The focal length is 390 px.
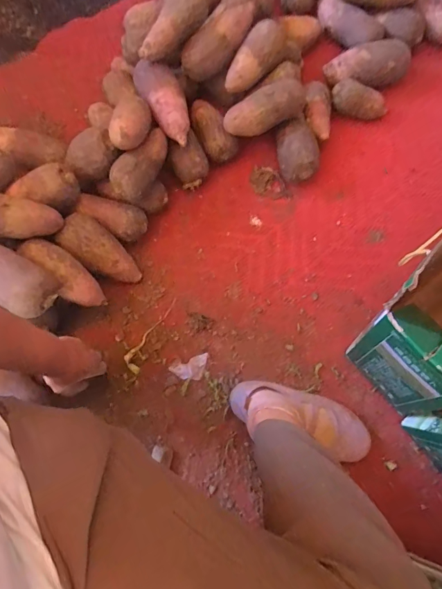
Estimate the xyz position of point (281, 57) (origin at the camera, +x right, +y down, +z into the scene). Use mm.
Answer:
(110, -432, 707)

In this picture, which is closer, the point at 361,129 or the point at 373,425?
the point at 373,425

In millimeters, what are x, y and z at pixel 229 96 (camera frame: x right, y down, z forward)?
(16, -371, 726)

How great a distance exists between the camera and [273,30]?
0.664 metres

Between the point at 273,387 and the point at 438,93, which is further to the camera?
the point at 438,93

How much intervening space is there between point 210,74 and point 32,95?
0.387 meters

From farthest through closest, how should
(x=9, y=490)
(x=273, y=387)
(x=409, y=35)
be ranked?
(x=409, y=35)
(x=273, y=387)
(x=9, y=490)

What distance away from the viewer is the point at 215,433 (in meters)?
0.663

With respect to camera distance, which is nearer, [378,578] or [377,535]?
[378,578]

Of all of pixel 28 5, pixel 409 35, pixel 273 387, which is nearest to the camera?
pixel 273 387

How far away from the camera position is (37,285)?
0.555 meters

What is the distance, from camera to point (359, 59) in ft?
2.401

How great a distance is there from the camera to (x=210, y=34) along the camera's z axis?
67.3cm

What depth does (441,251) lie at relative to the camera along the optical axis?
70.8 cm

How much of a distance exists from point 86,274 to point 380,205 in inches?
21.85

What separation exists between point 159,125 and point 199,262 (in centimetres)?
25.5

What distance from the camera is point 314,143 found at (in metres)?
0.684

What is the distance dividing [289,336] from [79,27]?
768 mm

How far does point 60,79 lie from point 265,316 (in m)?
0.661

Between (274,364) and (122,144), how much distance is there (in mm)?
454

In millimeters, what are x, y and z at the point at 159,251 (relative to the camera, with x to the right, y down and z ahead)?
(-115, -80, 728)

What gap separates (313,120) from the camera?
2.394 ft

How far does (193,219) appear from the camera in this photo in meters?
0.743
